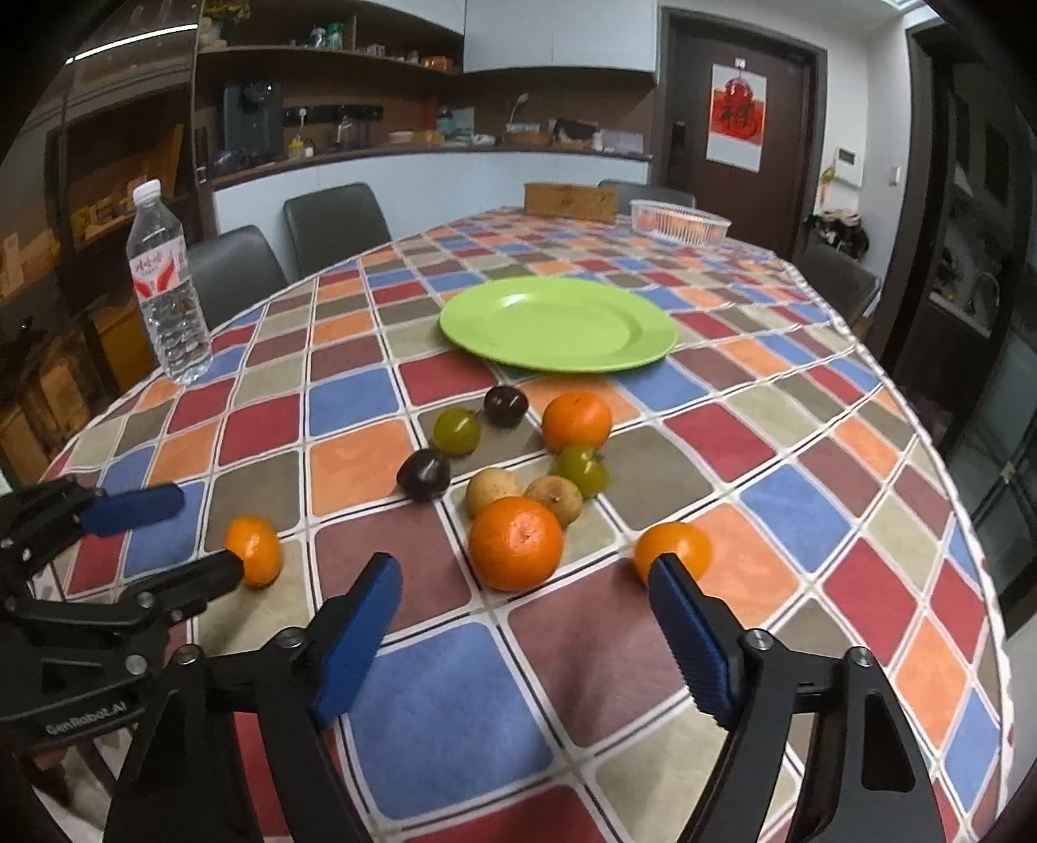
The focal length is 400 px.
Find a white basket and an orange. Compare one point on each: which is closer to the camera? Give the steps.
White basket: at (675, 224), depth ≈ 78.1 cm
Orange: at (516, 539), depth ≈ 15.3 cm
Depths: 15.3 < 78.1
Answer: orange
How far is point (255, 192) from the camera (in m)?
0.73
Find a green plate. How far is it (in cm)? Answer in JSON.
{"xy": [538, 323], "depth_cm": 36.9}
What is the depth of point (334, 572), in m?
0.17
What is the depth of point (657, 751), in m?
0.11
